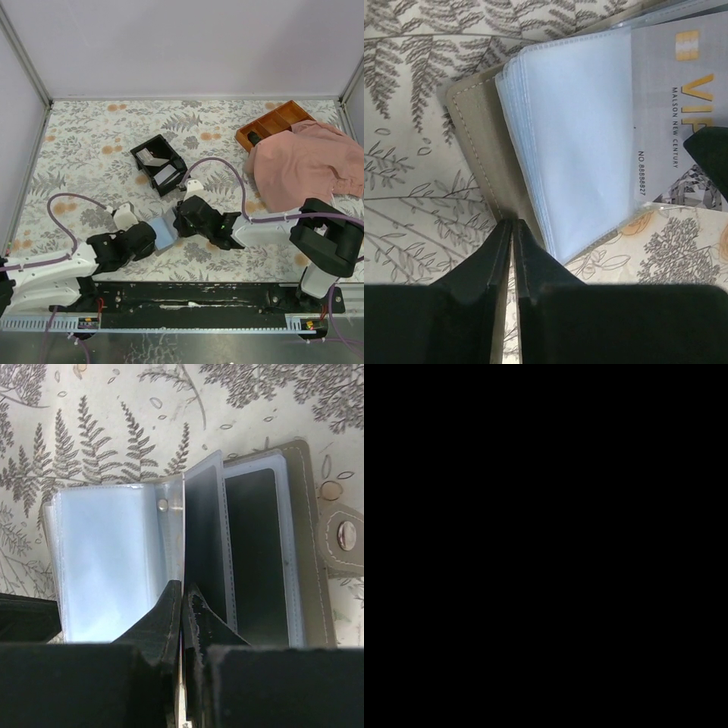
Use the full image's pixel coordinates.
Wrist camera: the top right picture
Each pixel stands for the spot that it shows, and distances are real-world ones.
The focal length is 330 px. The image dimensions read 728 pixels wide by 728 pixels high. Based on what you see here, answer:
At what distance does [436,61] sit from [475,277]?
0.08m

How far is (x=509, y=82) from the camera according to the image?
0.12m

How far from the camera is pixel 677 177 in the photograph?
6.43 inches

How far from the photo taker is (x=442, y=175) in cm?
13.1

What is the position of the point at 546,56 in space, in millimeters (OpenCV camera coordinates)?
(0, -48, 125)

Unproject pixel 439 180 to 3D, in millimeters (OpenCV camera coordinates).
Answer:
(-44, 0, 131)

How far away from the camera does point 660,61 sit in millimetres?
148

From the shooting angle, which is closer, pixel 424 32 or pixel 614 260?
pixel 424 32

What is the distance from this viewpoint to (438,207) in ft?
0.44

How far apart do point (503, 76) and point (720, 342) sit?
0.10m

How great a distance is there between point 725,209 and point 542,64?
4.21 inches

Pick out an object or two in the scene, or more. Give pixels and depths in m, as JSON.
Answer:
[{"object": "card holder", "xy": [476, 144], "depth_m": 0.132}]

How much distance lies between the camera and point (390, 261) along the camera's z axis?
0.427ft

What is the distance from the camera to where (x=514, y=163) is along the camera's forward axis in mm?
140

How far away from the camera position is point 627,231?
19.0cm

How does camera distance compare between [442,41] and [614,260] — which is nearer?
[442,41]
